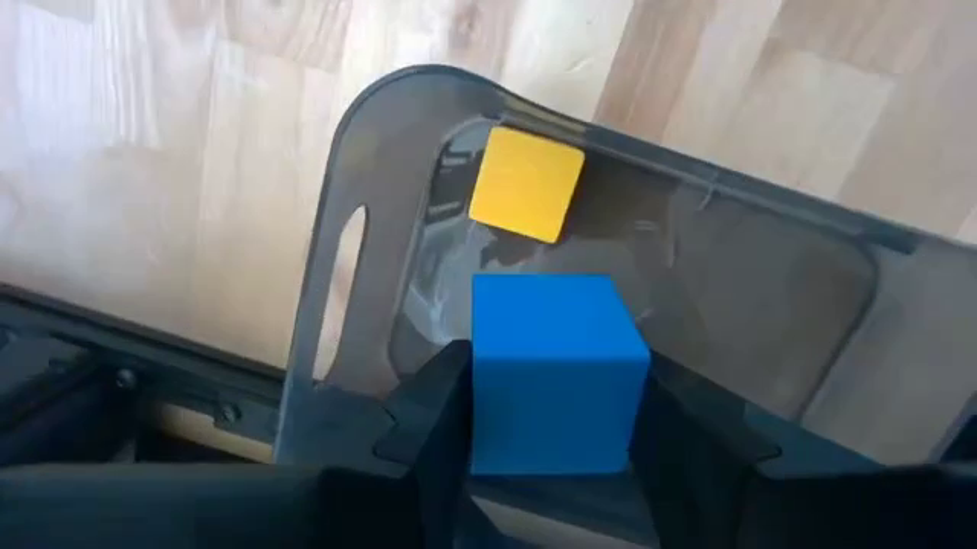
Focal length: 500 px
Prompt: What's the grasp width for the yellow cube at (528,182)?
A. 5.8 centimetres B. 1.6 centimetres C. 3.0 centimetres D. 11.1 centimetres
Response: C. 3.0 centimetres

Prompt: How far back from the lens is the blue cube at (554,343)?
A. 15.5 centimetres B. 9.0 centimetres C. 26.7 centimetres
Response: B. 9.0 centimetres

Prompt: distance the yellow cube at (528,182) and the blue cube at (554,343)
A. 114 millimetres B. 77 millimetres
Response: B. 77 millimetres

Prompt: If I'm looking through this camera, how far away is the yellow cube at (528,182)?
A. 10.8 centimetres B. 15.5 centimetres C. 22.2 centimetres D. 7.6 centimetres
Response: B. 15.5 centimetres

